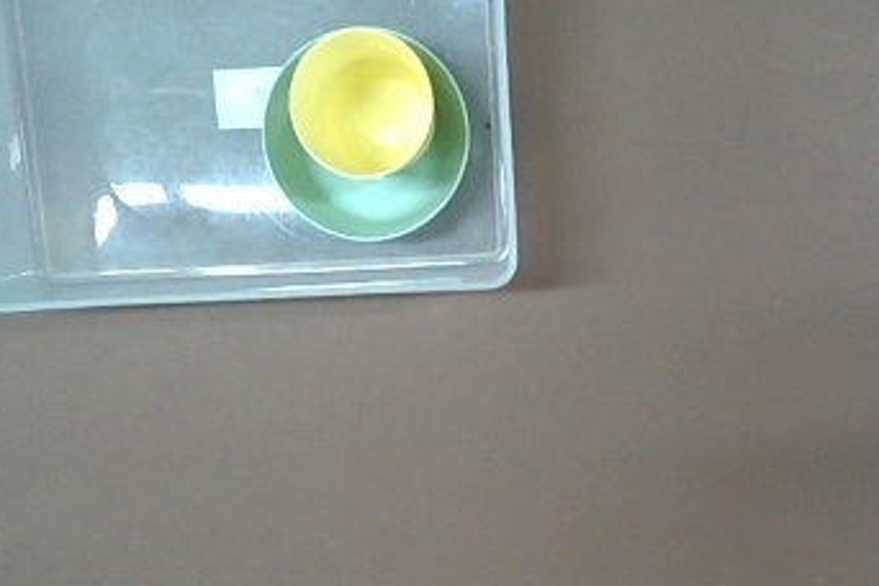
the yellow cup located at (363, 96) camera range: 21.8 inches.
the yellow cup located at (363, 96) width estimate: 3.0 inches.
